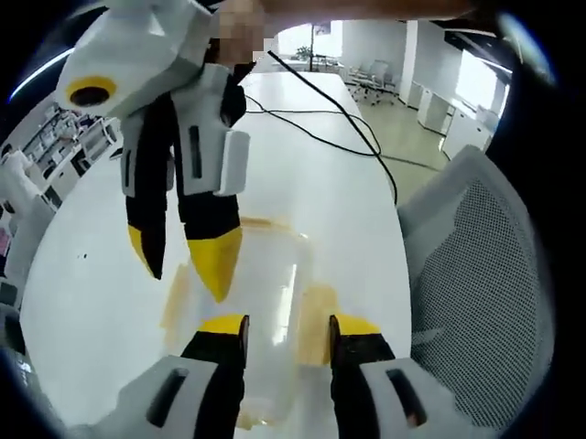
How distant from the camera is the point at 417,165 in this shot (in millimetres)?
1676

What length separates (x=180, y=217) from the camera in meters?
0.091

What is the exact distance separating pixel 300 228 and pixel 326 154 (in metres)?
0.200

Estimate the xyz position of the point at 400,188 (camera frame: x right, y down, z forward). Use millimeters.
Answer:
(948, -322, 1456)

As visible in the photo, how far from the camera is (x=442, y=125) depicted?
6.953ft

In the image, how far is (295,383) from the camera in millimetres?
145

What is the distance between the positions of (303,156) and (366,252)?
0.232 m

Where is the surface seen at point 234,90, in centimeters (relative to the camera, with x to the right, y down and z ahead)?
(-2.9, -7.1, 8.0)

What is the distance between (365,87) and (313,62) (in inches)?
56.03

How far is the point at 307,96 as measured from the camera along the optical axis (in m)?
0.674

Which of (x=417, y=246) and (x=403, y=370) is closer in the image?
(x=403, y=370)

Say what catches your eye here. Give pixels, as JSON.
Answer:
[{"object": "clear container", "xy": [270, 274]}, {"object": "white table", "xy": [110, 274]}, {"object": "grey mesh chair", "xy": [485, 274]}]

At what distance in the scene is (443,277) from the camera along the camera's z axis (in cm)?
18.5

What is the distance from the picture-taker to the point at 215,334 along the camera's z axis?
7.5cm

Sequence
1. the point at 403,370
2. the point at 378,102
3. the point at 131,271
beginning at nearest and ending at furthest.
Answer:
the point at 403,370
the point at 131,271
the point at 378,102

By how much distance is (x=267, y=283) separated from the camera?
21.5cm

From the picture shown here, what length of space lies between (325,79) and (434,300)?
1.352m
